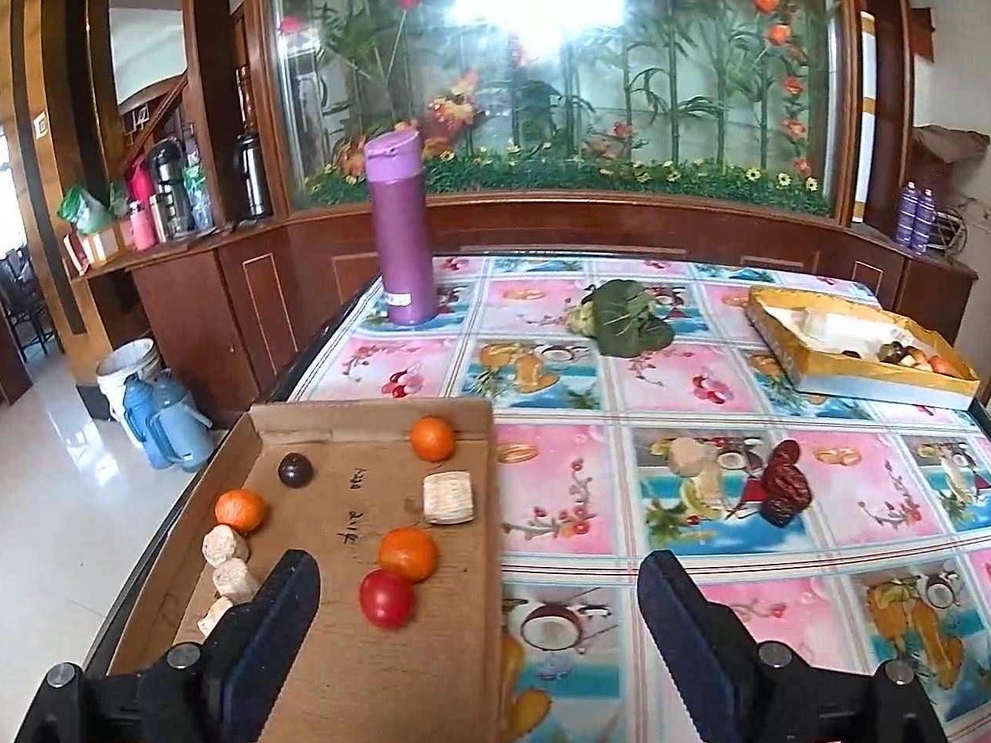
Question: Measuring sideways from the dark round fruit at (x=296, y=470), which edge of the frame, left or right, could a ruler reach only in the longest distance?
Answer: right

Question: Would the gripper need to open wider for the tomato at (x=387, y=600) than for the purple flask?
Answer: no

Question: If the arm reached for the image centre instead of the dark round fruit at (x=296, y=470), which way would it be off from the dark round fruit at (x=296, y=470), left or right?
Answer: right

